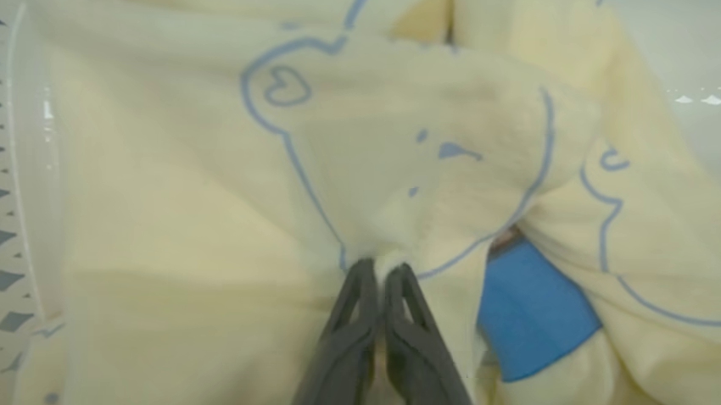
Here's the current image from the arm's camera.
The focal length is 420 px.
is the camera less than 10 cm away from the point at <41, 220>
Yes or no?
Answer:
No
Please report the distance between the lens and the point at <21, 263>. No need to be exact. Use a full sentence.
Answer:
Relative to the camera, the point at <21, 263> sits at a depth of 13 cm.
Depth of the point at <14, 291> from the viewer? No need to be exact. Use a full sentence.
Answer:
The camera sees the point at <14, 291> at a depth of 13 cm.
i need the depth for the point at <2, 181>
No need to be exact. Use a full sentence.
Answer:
The distance between the lens and the point at <2, 181> is 13 cm.
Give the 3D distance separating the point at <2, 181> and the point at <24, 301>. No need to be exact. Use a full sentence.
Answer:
As the crow flies, the point at <2, 181> to the point at <24, 301> is 4 cm.
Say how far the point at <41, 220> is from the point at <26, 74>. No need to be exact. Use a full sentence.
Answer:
The direct distance between the point at <41, 220> and the point at <26, 74> works out to 4 cm.
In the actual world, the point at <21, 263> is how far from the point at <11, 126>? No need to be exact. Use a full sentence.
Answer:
In the real scene, the point at <21, 263> and the point at <11, 126> are separated by 4 cm, point to point.
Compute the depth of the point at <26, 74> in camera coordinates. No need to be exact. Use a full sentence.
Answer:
From the look of it, the point at <26, 74> is 12 cm from the camera.
